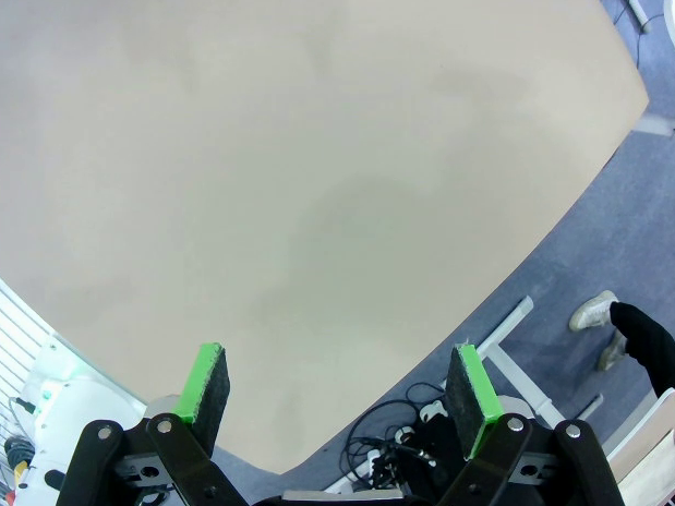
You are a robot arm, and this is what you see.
Operator: Please identify which of the point at [380, 338] and the point at [211, 406] is nearest the camera.
Robot: point at [211, 406]
Operator: What distance is the point at [375, 215] from the camera at, in m? Roughly is fine. Digits only.
Robot: 0.31
Operator: Tell me how far into the scene the point at [178, 473] sits, measured from the camera. Measure in m. Roughly is fine. Digits only.
Robot: 0.07
Operator: Of the point at [497, 311] and the point at [330, 414], which lies nearer to the camera?
Robot: point at [330, 414]
Operator: How far off is the point at [205, 495] from whoever took this picture, in m? Roughly is fine. Digits only.
Robot: 0.07
